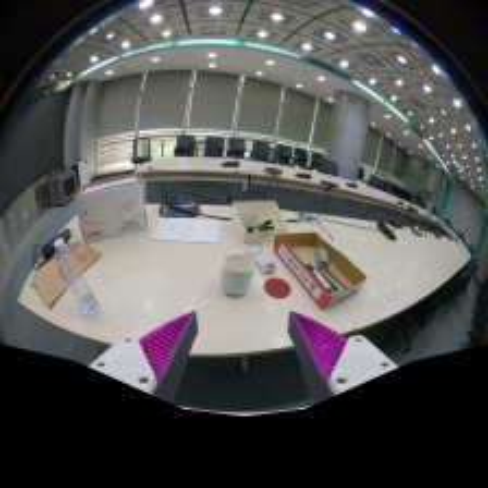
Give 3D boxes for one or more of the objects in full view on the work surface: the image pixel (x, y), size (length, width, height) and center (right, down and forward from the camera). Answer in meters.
white mug: [229, 273]; [0.089, 0.087, 0.101]; [-0.026, 0.096, 0.551] m

